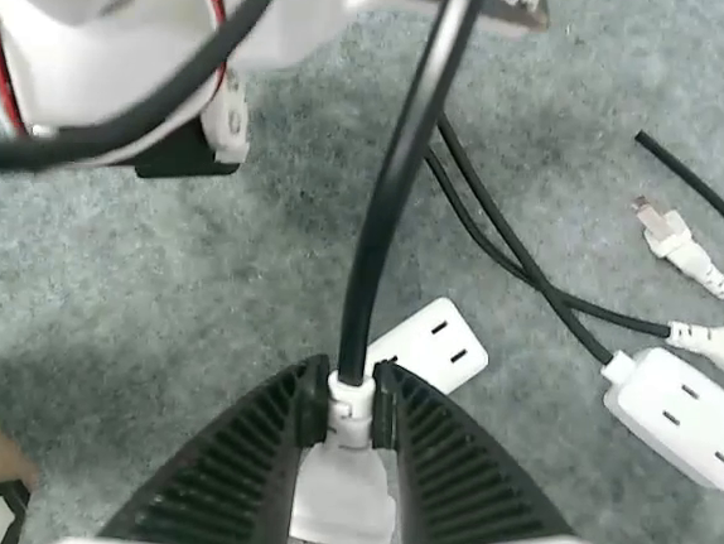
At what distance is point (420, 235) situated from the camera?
0.229m

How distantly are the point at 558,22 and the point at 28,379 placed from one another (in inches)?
10.05

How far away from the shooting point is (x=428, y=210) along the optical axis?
231mm

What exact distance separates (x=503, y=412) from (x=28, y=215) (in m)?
0.198

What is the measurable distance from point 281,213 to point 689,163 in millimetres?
170

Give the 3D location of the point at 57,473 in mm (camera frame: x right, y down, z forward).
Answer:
(-109, 73, 208)

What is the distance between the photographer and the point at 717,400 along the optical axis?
8.06 inches

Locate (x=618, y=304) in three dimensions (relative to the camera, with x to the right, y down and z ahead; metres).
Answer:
(0.102, 0.013, 0.227)

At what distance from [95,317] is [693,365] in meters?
0.231

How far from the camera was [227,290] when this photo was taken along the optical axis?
8.75 inches

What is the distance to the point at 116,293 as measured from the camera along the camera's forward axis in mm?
220

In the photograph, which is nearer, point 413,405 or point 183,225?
point 413,405

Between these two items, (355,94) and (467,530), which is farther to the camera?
(355,94)

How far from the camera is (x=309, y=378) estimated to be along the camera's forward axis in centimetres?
11.7

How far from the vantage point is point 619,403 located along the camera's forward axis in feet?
0.686

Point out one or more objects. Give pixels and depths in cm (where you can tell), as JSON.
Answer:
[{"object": "loose plug", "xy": [680, 251], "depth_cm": 21.9}, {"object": "white outlet socket", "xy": [434, 341], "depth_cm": 20.3}, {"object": "white plug", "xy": [339, 494]}]

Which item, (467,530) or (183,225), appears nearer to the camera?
(467,530)

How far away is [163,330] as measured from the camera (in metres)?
0.218
